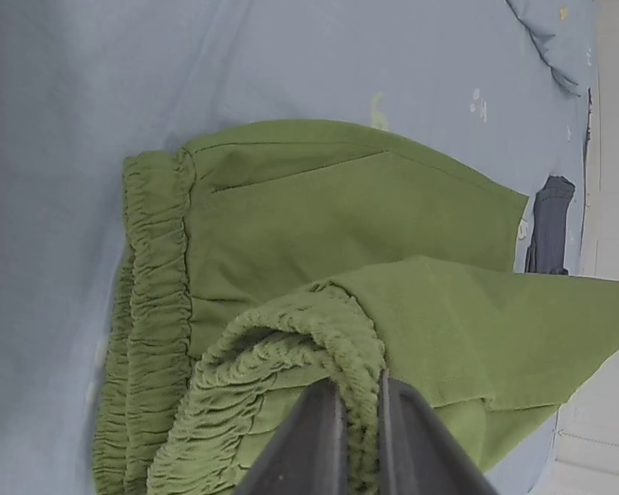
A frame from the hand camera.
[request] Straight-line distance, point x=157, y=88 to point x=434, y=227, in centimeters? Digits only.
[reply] 23.5
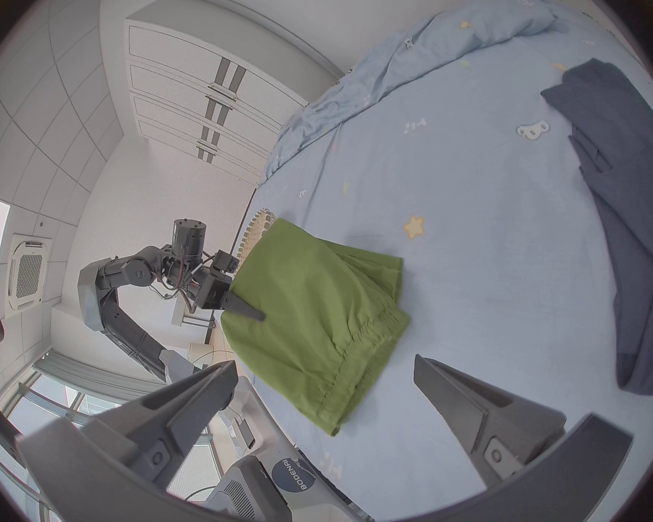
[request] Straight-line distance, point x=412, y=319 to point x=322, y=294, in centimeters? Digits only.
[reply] 11.8
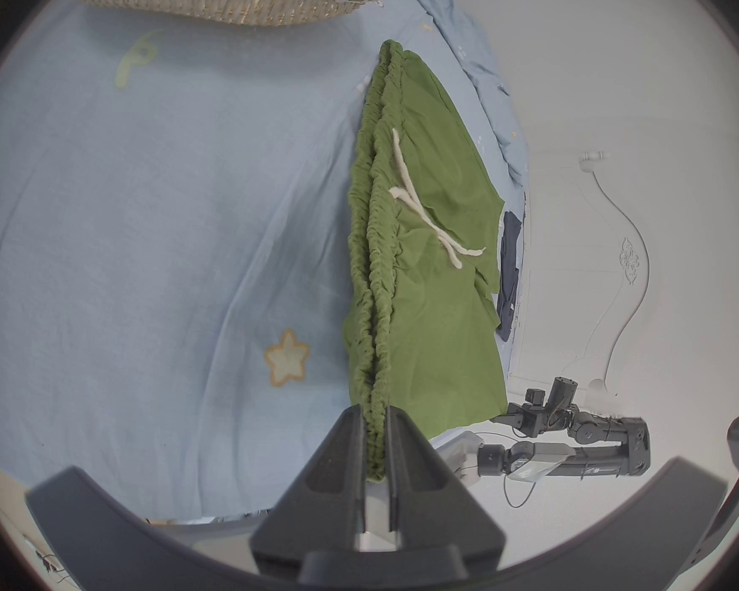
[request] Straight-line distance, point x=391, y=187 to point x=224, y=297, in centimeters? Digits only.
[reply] 14.2
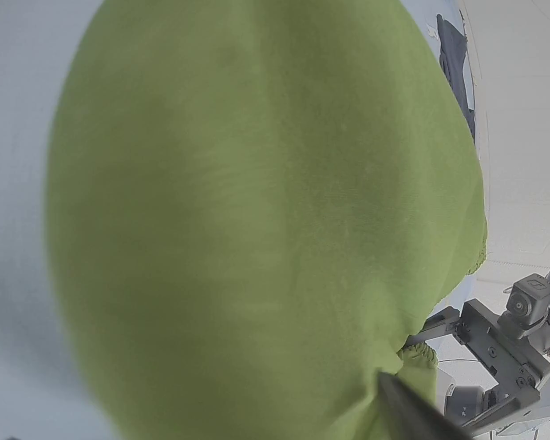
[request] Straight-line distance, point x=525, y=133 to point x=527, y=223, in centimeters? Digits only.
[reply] 30.9
